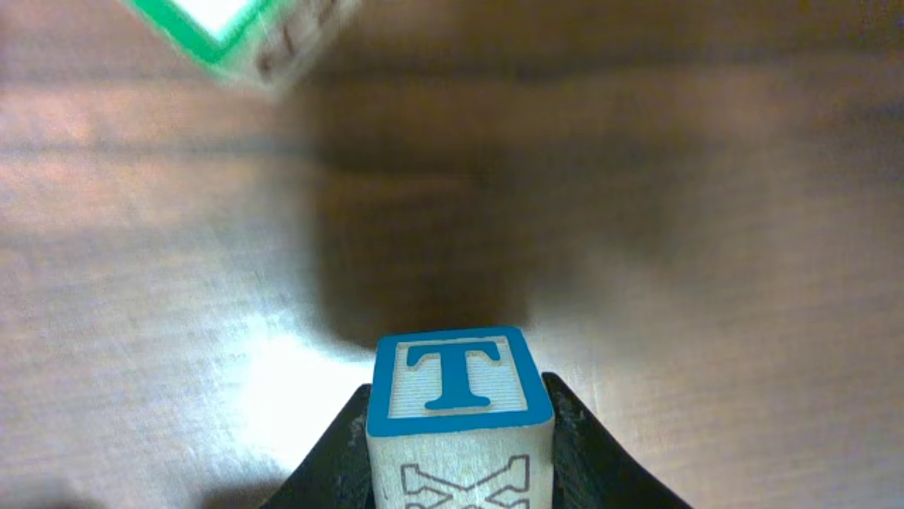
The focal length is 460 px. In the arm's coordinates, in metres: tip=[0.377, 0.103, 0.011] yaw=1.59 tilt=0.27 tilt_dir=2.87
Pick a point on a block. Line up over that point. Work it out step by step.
Block: pixel (459, 409)
Where the gripper would land: (446, 420)
Gap right in the image ≈ 0.000 m
Gap up in the image ≈ 0.014 m
Image right, in the arm's axes = (cos(yaw), sin(yaw)) = (cos(1.59), sin(1.59)) = (-0.019, 1.000)
Image up, in the arm's axes = (-sin(yaw), cos(yaw)) = (-1.000, -0.019)
Move = gap right × image right + gap up × image up = 0.000 × (-0.019, 1.000) + 0.014 × (-1.000, -0.019) = (-0.014, 0.000) m
Goal = tip + move = (0.377, 0.103) + (-0.014, 0.000) = (0.363, 0.103) m
Distance to move = √((-0.014)² + 0.000²) = 0.014 m
Lined up already (within 0.02 m)? 0.014 < 0.02, so yes
